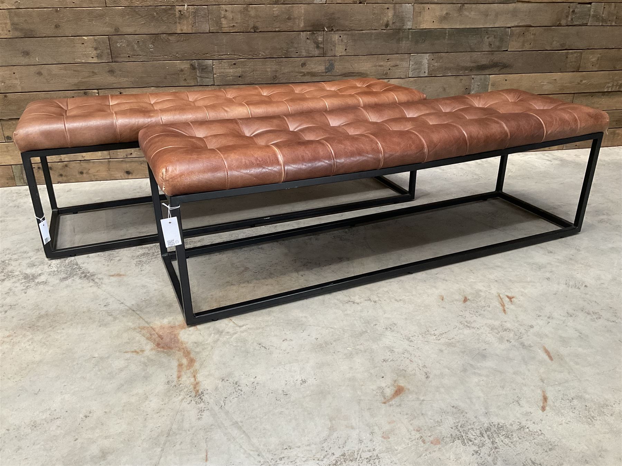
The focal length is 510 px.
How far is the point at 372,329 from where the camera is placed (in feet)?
5.20

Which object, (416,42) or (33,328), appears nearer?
(33,328)

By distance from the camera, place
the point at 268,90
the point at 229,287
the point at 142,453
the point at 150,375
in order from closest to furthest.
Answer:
the point at 142,453, the point at 150,375, the point at 229,287, the point at 268,90

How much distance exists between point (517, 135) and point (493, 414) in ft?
3.52

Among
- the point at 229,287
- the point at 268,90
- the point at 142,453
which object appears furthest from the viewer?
the point at 268,90

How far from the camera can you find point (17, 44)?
258cm

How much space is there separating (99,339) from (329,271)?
832 mm

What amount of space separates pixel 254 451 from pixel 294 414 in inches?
5.6

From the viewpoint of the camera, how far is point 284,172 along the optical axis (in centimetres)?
154

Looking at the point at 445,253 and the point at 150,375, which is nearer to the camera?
the point at 150,375

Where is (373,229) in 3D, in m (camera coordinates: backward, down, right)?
(-2.30, -0.02, 0.28)

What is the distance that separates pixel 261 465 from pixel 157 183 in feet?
2.86

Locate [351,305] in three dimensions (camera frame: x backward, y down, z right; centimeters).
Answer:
(-171, 24, 14)

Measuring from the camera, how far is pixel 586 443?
1189mm

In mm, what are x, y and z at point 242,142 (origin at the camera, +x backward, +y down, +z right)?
(-1688, -302, -227)

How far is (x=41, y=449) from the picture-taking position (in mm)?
1178

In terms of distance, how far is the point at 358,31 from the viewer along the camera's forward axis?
294 centimetres

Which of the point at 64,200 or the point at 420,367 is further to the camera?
the point at 64,200

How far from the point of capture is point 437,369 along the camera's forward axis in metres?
1.42

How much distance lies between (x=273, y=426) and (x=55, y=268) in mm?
1217

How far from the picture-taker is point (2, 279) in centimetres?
190

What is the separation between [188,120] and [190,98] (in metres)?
0.31

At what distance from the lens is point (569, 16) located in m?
3.20
